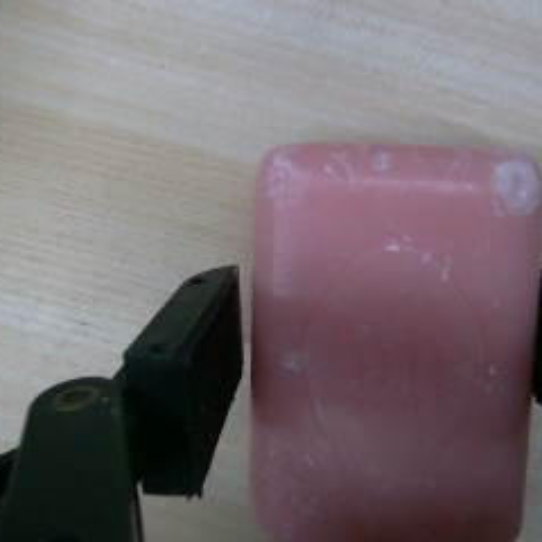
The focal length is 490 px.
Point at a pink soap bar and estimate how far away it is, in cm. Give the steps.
Pixel: (400, 226)
Edge pixels: (253, 341), (530, 348)
Span in the image = √((530 - 253)² + (348 - 341)²) = 277 px
Actual span ≈ 4.6 cm
Depth = focal length × actual span / span in the image = 490 × 4.6 / 277 = 8.1 cm
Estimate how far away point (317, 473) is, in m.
0.080
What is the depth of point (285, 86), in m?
0.111
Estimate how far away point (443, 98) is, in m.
0.109
